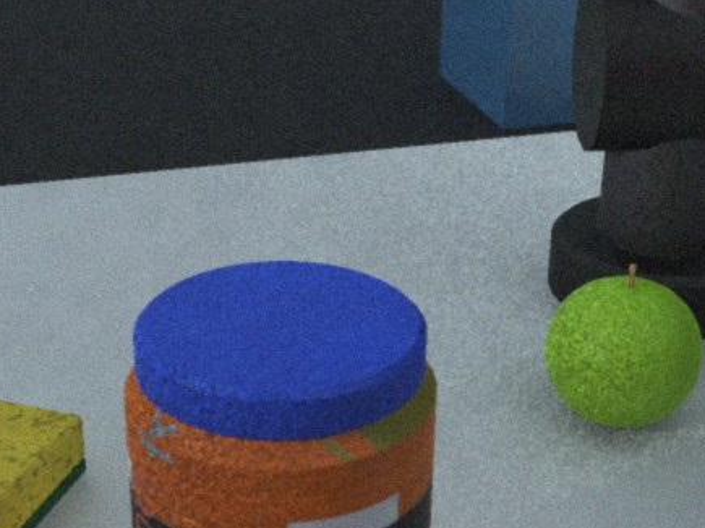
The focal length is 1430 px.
### What's the as-the-crow-flies distance from the jar at pixel (281,483) to the spot at pixel (618,191) in cm? Tell me briefly.
Around 37.4 centimetres, point to point.

### is the spot at pixel (318,431) nearer to camera compared to the spot at pixel (122,509)
Yes.

### nearer the camera? the spot at pixel (346,515) or the spot at pixel (618,191)
Tell me briefly.
Looks like the spot at pixel (346,515).

### Which of the spot at pixel (558,282) and the spot at pixel (158,464) is at the greater distance from the camera? Tell me briefly.
Probably the spot at pixel (558,282).

### Tell me how far into the scene the jar at pixel (281,483) sits, measured from the camera. Measure in cm. Tell me briefly.
Somewhere near 36.4 centimetres.

### What is the distance between the spot at pixel (346,515) and the spot at pixel (318,431), measured point to point in cm? Tell me briefly.
approx 2.6 centimetres

### What's the as-the-crow-flies distance from the spot at pixel (158,464) to the spot at pixel (558,282) in cm? Tell me briefly.
37.5 centimetres or so.

